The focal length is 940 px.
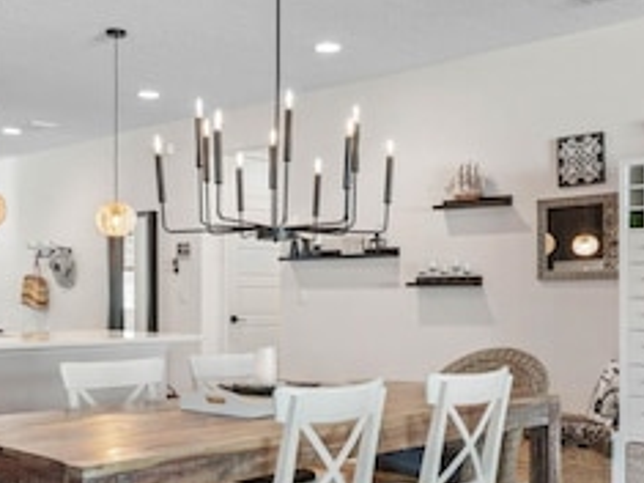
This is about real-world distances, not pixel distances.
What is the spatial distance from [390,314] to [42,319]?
478 centimetres

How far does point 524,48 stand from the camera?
230 inches

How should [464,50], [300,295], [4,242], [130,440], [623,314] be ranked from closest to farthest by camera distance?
[130,440]
[623,314]
[464,50]
[300,295]
[4,242]

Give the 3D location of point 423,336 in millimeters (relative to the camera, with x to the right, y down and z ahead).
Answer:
(679, 643, 6331)

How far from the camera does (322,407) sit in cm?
252

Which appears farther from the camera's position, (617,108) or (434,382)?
(617,108)

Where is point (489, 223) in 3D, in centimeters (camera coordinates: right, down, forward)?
(106, -10, 600)

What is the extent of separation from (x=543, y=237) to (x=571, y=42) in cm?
115

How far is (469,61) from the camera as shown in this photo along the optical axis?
612 cm

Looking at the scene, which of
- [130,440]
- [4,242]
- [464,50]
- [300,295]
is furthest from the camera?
[4,242]

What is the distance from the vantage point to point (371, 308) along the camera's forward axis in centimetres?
666

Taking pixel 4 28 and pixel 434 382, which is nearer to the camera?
pixel 434 382

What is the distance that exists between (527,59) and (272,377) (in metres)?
3.19

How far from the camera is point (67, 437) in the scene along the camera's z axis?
2.65m

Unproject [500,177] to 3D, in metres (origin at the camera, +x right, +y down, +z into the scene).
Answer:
(1.11, -0.39, 5.95)

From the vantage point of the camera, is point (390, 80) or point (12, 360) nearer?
point (12, 360)

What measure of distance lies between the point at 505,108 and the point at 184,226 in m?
3.22

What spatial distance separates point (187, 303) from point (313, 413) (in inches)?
223

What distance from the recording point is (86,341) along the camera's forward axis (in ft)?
17.1

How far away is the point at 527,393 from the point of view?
4.03 metres

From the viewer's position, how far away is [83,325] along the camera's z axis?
9.29 m

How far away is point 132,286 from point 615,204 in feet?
15.9

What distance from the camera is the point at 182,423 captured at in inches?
114
